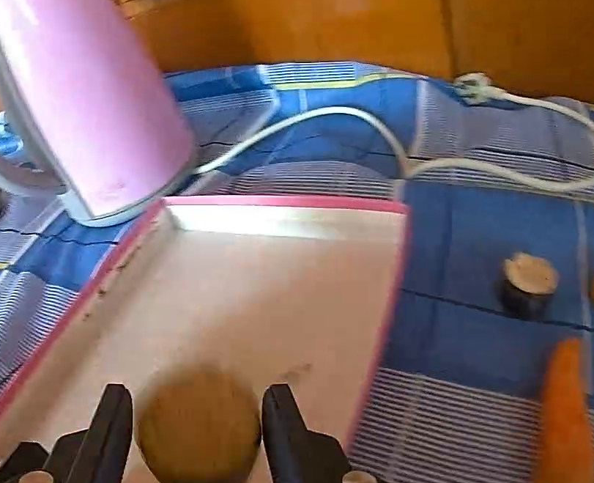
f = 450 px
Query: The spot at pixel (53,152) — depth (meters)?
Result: 0.325 m
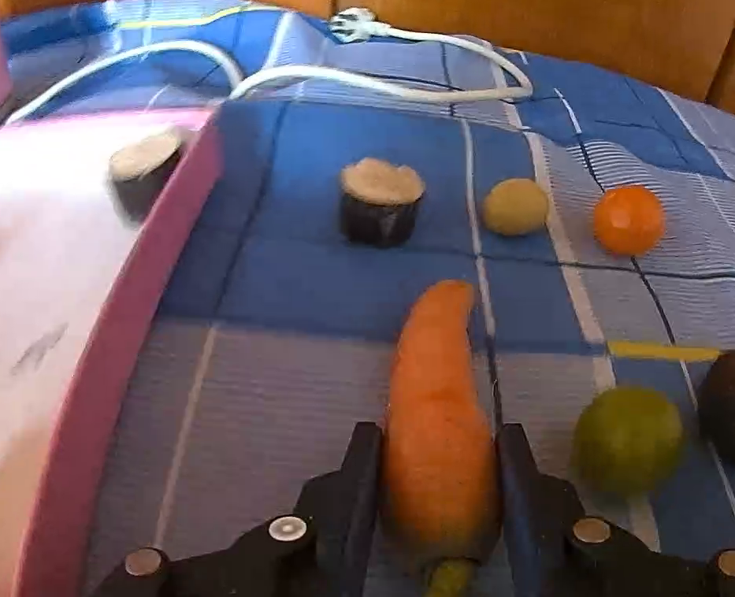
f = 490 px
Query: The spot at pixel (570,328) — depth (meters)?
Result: 0.168 m
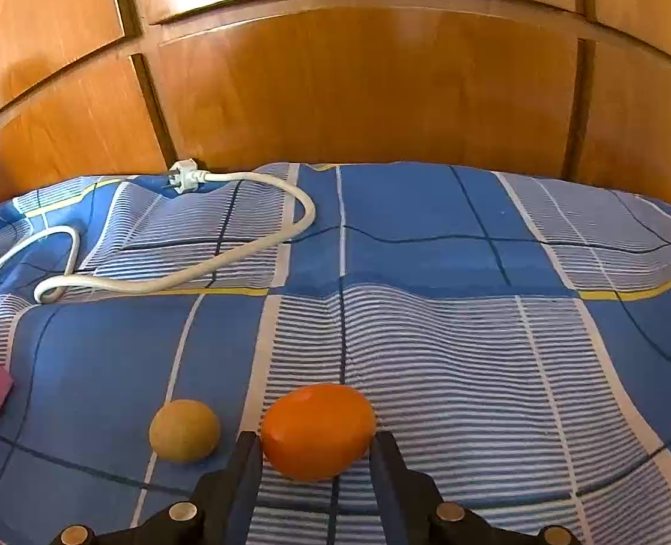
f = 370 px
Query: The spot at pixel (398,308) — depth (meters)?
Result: 0.178 m
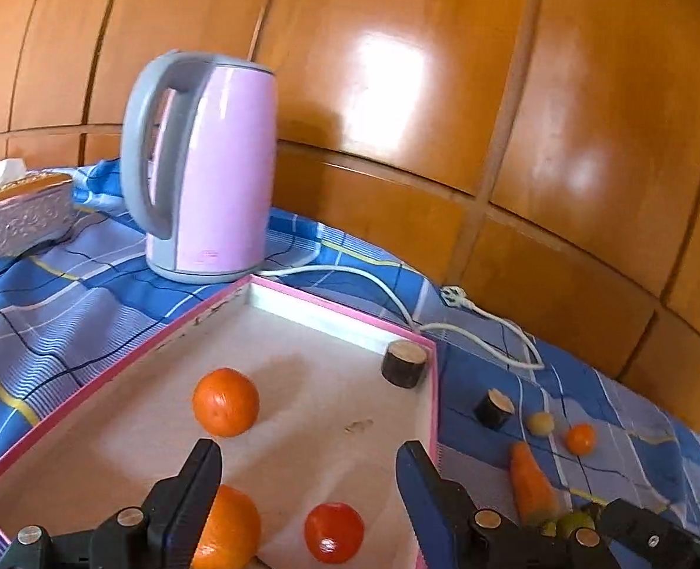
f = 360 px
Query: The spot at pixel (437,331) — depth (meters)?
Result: 0.388 m
